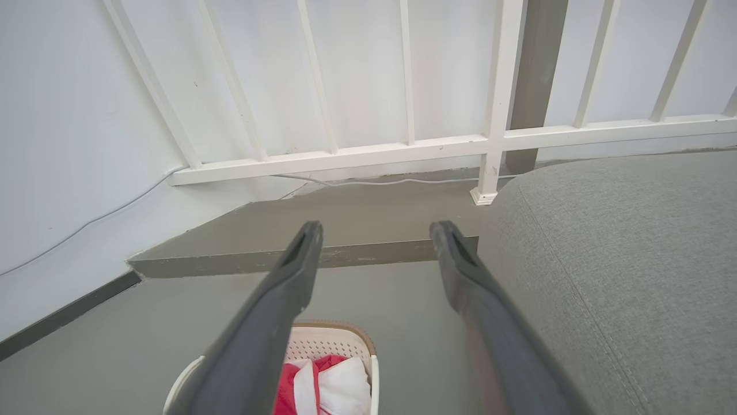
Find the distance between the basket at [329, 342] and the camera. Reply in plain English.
48.7cm.

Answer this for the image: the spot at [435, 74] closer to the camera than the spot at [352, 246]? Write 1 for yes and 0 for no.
0

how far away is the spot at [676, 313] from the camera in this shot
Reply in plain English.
20.4cm, roughly.

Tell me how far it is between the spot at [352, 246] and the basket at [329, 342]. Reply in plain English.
The distance is about 26.5cm.

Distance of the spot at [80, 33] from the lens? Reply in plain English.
That's 56.0cm.

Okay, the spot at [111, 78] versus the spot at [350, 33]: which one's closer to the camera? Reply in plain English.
The spot at [111, 78], by the look of it.

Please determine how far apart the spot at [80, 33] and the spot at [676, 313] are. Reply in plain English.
Best guess: 103.2cm.

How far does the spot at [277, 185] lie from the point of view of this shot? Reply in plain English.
Depth: 101.4cm.

